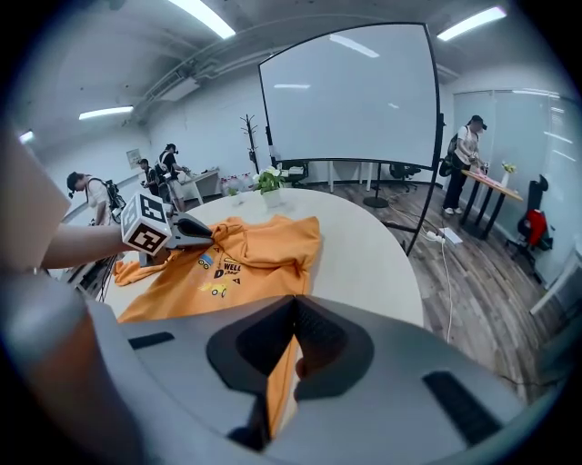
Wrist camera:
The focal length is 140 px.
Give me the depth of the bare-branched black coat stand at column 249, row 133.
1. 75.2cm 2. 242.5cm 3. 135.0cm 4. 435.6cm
2

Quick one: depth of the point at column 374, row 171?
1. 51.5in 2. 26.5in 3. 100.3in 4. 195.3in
3

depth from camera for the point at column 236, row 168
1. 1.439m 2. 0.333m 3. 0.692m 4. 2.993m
4

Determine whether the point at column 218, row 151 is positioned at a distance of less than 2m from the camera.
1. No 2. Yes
1

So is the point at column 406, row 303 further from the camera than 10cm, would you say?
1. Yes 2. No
1

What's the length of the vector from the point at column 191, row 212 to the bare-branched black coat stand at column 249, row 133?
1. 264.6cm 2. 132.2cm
1

